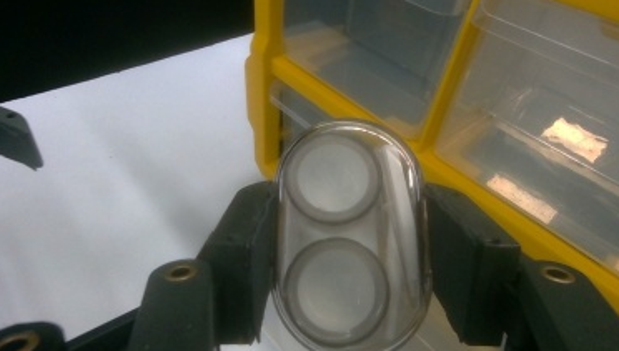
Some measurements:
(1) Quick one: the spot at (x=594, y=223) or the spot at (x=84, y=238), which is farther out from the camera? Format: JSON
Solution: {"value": "spot at (x=84, y=238)"}
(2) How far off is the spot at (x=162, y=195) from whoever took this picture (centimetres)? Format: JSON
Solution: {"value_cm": 30.8}
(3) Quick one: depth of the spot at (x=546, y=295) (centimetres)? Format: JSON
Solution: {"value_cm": 5.5}
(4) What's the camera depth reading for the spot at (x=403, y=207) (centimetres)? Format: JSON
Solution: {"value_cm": 8.5}
